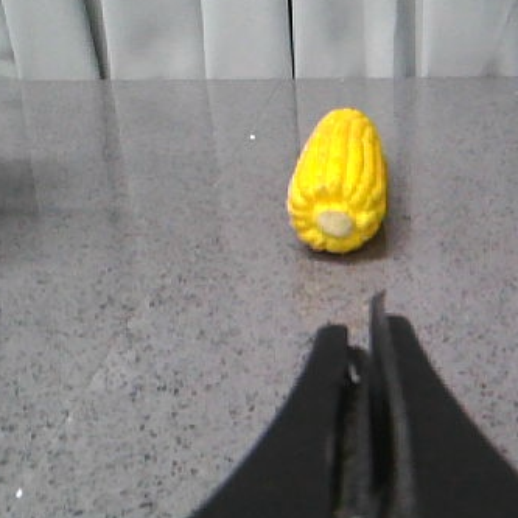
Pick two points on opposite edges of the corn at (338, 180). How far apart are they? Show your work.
Physical span ~ 4.9 cm
Endpoints: (293, 178), (386, 183)
Span in the image = sqrt((386 - 293)**2 + (183 - 178)**2) = 93 px
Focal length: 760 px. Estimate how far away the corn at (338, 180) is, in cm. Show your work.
Distance from the camera = focal length * physical span / span in the image = 760 * 4.9 / 93 = 40.0 cm
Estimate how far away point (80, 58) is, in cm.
78.5
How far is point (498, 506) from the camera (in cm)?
6.8
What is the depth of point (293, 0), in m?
0.756
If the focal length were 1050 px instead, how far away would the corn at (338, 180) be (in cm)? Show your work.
Distance from the camera = focal length * physical span / span in the image = 1050 * 4.9 / 93 = 55.3 cm
